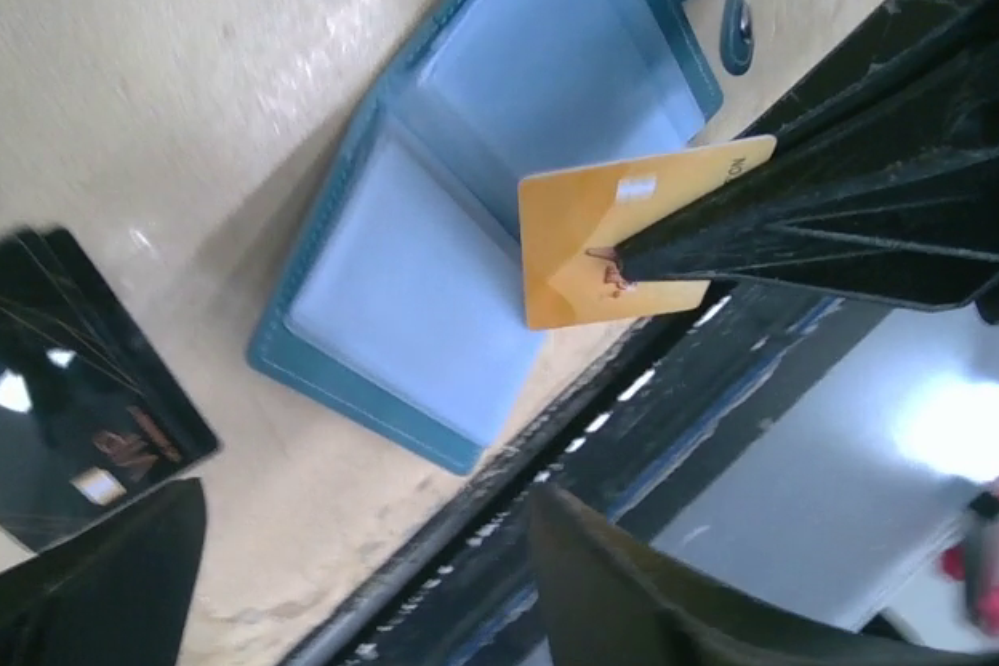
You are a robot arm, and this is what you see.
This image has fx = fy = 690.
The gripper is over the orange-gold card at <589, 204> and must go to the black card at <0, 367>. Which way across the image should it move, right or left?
left
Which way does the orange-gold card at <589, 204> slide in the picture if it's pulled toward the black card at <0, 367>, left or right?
left
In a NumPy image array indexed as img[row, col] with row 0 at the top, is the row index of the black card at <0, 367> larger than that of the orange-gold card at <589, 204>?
yes
